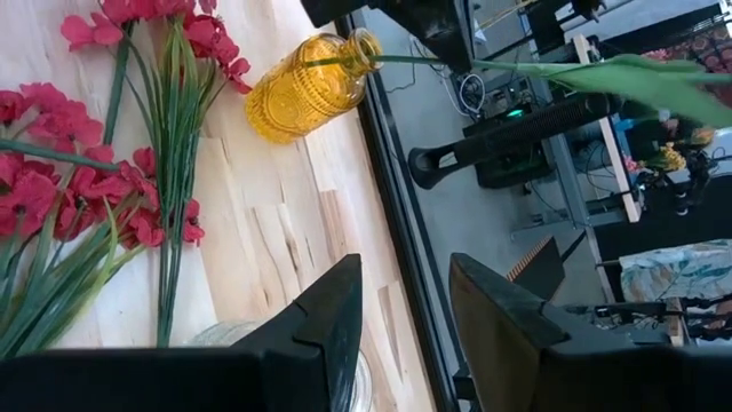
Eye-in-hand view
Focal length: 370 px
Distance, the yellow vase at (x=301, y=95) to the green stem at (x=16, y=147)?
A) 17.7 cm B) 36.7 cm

A)

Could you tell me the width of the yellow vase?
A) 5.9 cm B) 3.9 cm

A)

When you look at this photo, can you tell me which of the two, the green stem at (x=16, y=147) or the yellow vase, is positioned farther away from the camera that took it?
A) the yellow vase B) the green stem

A)

